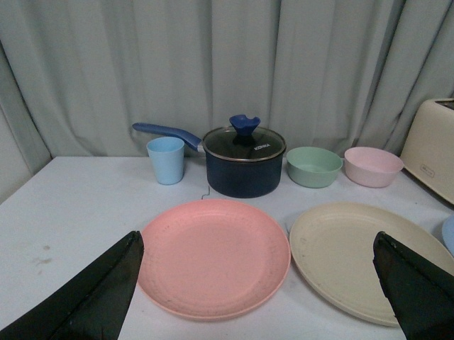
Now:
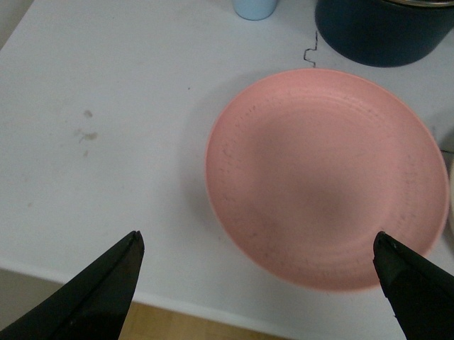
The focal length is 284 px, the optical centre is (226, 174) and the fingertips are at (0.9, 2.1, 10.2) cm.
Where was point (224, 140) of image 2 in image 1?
[147, 246]
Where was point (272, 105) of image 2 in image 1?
[180, 224]
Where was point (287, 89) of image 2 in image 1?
[189, 214]
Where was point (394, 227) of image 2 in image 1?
[266, 279]
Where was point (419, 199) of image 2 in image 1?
[279, 260]
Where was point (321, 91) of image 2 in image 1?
[211, 212]
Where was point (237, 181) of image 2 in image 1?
[156, 270]
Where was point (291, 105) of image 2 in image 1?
[193, 223]
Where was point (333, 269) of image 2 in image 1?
[226, 312]
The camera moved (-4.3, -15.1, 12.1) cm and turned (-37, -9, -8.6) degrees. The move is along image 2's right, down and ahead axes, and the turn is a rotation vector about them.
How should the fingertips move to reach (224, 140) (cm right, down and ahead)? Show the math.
In image 1: (147, 246)
Lens distortion: small
With the camera's turn undone = (147, 246) rotated by (37, 9, 8.6) degrees = (196, 46)
Shift in y = 46 - 140 = -94 px
Pixels from centre = 46 - 174 = -128 px
Depth = (focal length * move down - pixels from centre * move ahead) / shift = (284 * (-15.1) - (-128) * 12.1) / (-94) = (-4288.4 - (-1548.8)) / (-94) = -2739.6 / (-94) = 29.1 cm
Right of the camera = (x - centre x) * depth / focal length = (224 - 226) * 29.1 / 284 = -0.2 cm
Down from the camera = (y - centre y) * depth / focal length = (140 - 174) * 29.1 / 284 = -3.5 cm
Offset = (right, down, depth) - fingertips = (-0.2, -3.5, 29.1) - (0.9, 2.1, 10.2) = (-1.1, -5.6, 18.9) cm
Would closing now pinch that exact spot? no
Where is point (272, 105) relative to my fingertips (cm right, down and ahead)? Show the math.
In image 1: (180, 224)
Lens distortion: small
With the camera's turn undone = (180, 224) rotated by (37, 9, 8.6) degrees = (232, 25)
Shift in y = 25 - 105 = -80 px
Pixels from centre = 25 - 174 = -149 px
Depth = (focal length * move down - pixels from centre * move ahead) / shift = (284 * (-15.1) - (-149) * 12.1) / (-80) = (-4288.4 - (-1802.9)) / (-80) = -2485.5 / (-80) = 31.1 cm
Right of the camera = (x - centre x) * depth / focal length = (272 - 226) * 31.1 / 284 = 5.0 cm
Down from the camera = (y - centre y) * depth / focal length = (105 - 174) * 31.1 / 284 = -7.6 cm
Offset = (right, down, depth) - fingertips = (5.0, -7.6, 31.1) - (0.9, 2.1, 10.2) = (4.1, -9.7, 20.9) cm
Would closing now pinch that exact spot? no
